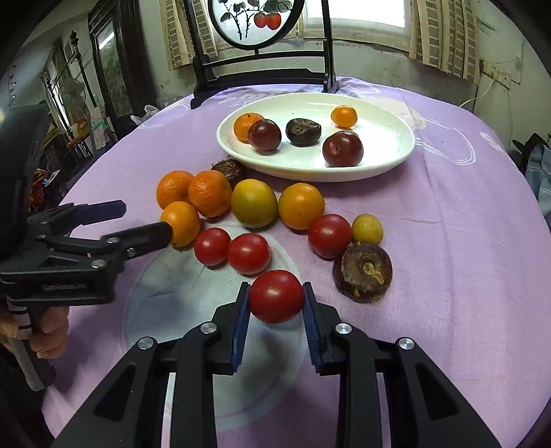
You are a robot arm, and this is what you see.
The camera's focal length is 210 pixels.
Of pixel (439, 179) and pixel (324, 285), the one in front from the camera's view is pixel (324, 285).
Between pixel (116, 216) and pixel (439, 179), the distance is 36.2 cm.
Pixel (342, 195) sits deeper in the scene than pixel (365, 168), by 3.4 cm.
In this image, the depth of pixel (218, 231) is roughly 15.6 cm.
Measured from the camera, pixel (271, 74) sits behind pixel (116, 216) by 22.5 cm.
